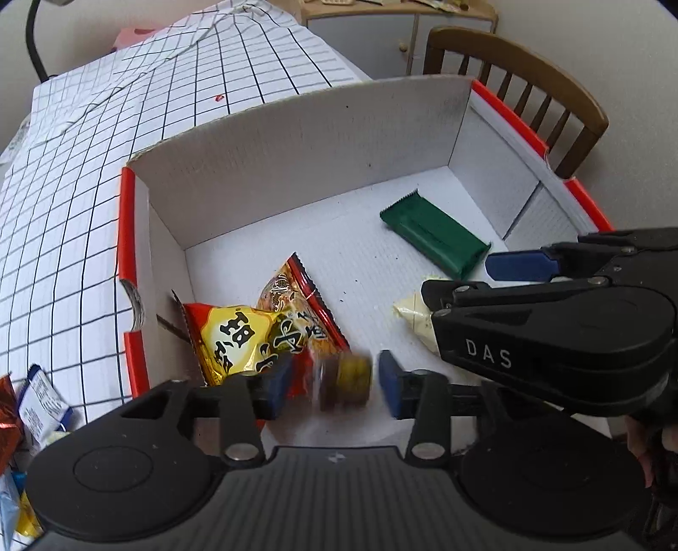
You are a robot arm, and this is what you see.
Of the open white cardboard box at <297, 170> and the pale yellow packet at <415, 314>, which sits deeper in the scene? Answer: open white cardboard box
please estimate depth for the point at <91, 408>
Answer in millimeters. Answer: 194
Work out how far the dark green packet at <437, 240> is from the camera's viewpoint. Answer in millimeters. Answer: 248
Work out whether the point at <373, 117> or the point at <343, 39> is the more distant one. Answer: point at <343, 39>
Which is nearest the camera out of the point at <320, 48> and the point at <403, 134>? Answer: point at <403, 134>
For this image, determine the depth of the point at <443, 57>. Answer in millimeters. Answer: 591
Estimate depth: the point at <596, 332>. Answer in millimeters. Answer: 60
